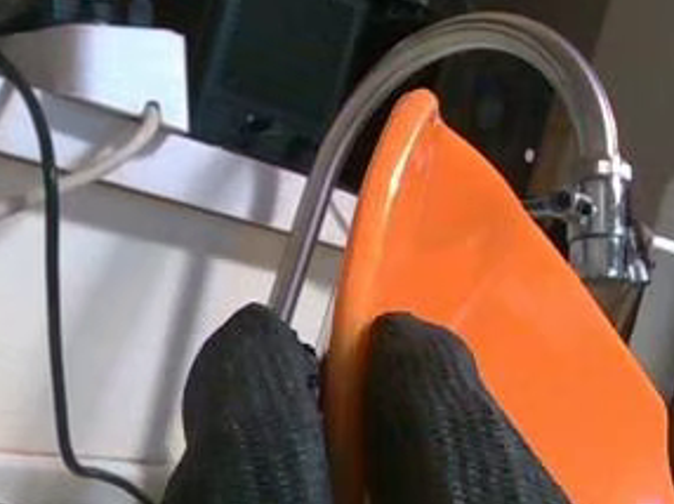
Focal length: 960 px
Q: The spot at (88,90) or the spot at (496,253): which one is farther away from the camera?
A: the spot at (88,90)
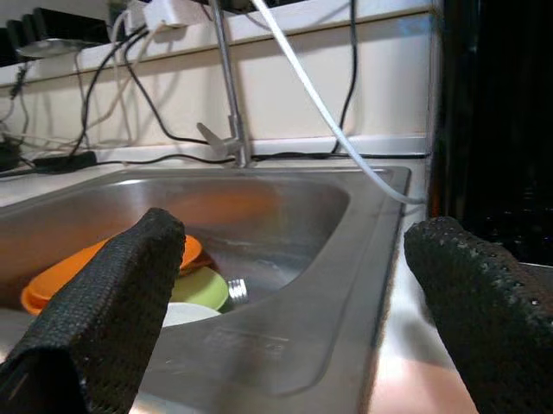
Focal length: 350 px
Q: The spot at (349,373) or the spot at (151,23): which one is farther away from the camera?
A: the spot at (151,23)
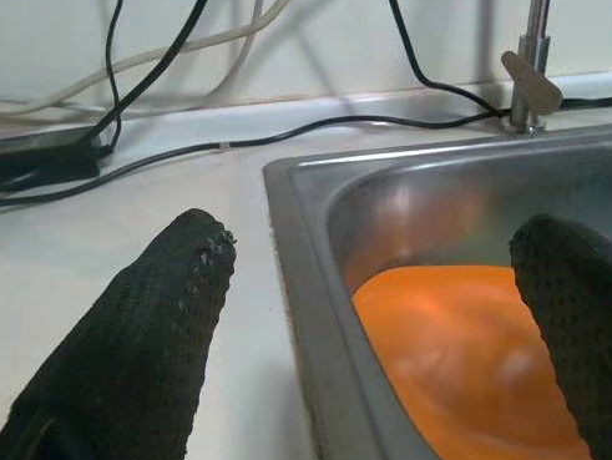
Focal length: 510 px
Q: The spot at (13,363) or the spot at (192,61): which one is farther away from the camera?
A: the spot at (192,61)
